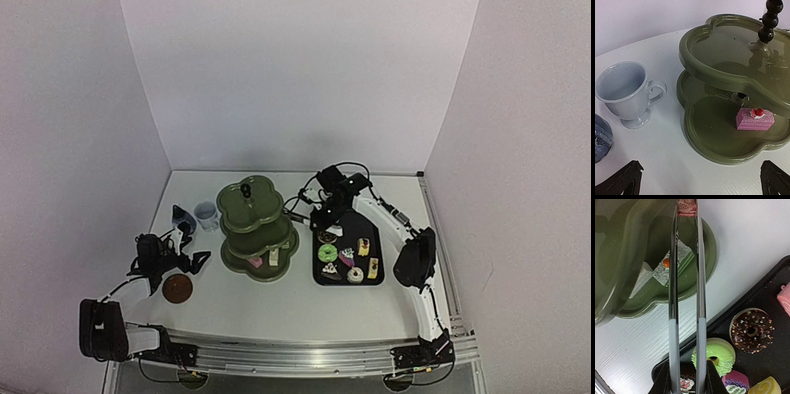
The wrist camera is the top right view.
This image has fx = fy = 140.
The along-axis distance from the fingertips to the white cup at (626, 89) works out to 15.4 centimetres.
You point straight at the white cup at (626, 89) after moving 13.6 centimetres to the left and 0.1 centimetres up.
